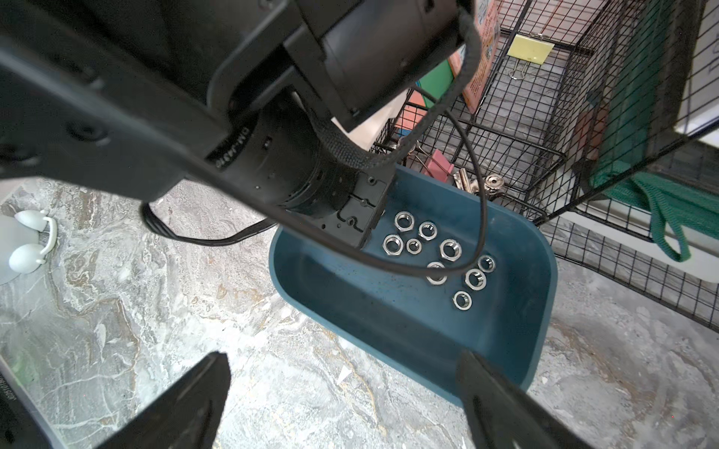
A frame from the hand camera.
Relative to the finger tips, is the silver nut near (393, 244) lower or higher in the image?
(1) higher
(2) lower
1
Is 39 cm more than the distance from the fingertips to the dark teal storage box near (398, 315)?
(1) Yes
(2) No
1
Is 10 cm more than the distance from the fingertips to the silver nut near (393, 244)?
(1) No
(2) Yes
1
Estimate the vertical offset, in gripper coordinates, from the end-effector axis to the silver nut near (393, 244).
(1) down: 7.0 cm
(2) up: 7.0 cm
1
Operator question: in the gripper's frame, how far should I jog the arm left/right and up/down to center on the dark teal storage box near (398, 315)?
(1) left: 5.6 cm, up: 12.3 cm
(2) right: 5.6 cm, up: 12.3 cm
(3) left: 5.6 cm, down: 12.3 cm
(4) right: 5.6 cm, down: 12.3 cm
4
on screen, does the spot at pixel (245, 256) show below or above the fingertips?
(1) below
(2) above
2
